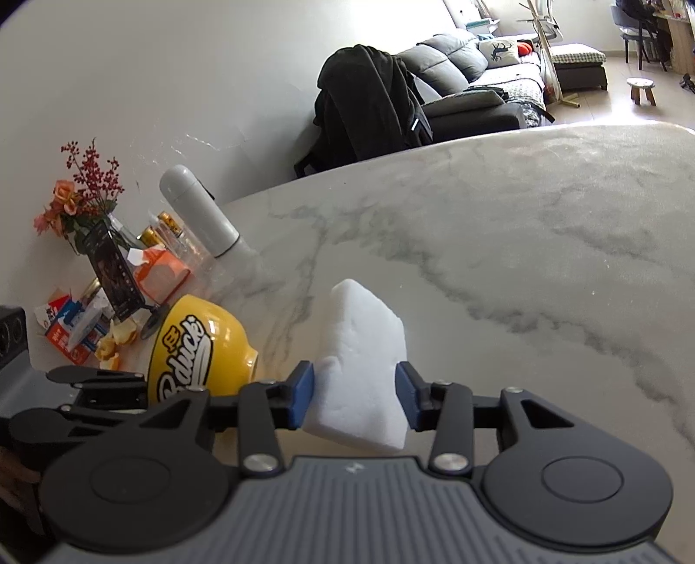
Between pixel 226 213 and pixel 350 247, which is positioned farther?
pixel 226 213

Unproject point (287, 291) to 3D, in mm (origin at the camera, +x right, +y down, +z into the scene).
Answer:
(-77, 1, 353)

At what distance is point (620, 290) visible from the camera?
0.162 metres

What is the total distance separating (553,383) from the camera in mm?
153

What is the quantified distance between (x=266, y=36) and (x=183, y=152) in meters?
0.670

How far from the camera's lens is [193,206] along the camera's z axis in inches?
19.17

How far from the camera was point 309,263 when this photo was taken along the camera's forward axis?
37.2 cm

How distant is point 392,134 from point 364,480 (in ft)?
3.276

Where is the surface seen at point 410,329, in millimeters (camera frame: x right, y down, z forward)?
(39, 29, 234)

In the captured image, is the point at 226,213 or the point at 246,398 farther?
the point at 226,213

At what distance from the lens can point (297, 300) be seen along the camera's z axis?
33.1 cm

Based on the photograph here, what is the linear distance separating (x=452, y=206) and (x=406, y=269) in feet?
0.304

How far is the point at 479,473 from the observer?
5.4cm

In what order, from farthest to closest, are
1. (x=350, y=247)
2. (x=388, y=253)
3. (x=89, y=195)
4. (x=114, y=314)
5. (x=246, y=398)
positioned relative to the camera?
(x=114, y=314) > (x=89, y=195) > (x=350, y=247) > (x=388, y=253) > (x=246, y=398)

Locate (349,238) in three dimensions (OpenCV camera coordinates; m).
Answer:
(-0.009, -0.058, 0.366)

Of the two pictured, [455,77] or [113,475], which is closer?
[113,475]

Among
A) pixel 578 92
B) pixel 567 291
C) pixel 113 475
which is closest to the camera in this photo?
pixel 113 475

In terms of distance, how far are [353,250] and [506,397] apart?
0.910 ft

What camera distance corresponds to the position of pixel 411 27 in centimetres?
192.4

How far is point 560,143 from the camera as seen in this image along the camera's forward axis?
0.301 meters

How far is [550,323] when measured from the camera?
0.178m

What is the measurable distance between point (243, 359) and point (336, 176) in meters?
0.410

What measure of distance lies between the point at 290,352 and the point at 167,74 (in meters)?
1.065
